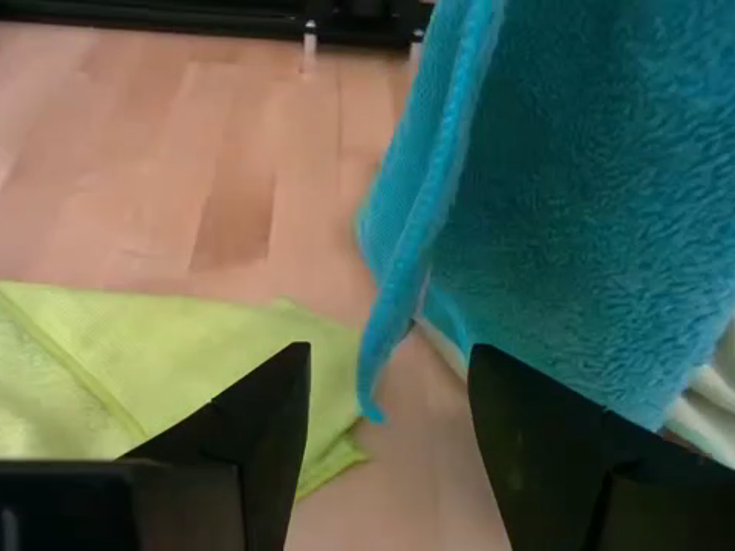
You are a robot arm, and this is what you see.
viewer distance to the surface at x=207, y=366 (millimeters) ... 242
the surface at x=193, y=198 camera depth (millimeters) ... 346
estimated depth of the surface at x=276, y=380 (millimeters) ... 82
